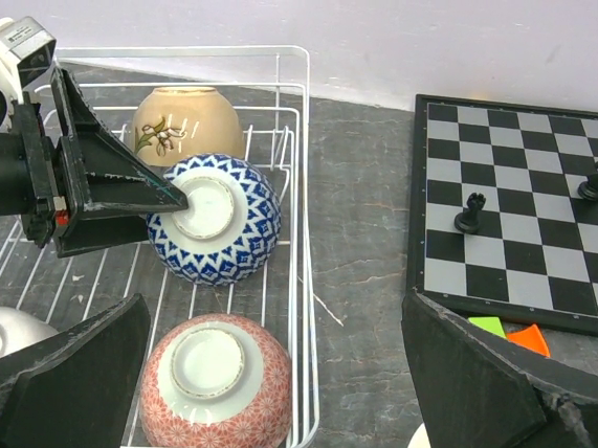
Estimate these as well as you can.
Q: Relative to the beige bowl seen at 186,125, is the gripper on the left side?
A: nope
Q: What direction should the gripper shift laterally to get farther from the pink-red patterned bowl seen at 214,403?
A: right
Q: In image coordinates, must the pink-red patterned bowl seen at 214,403 move up or down to reach the beige bowl seen at 186,125?
A: up
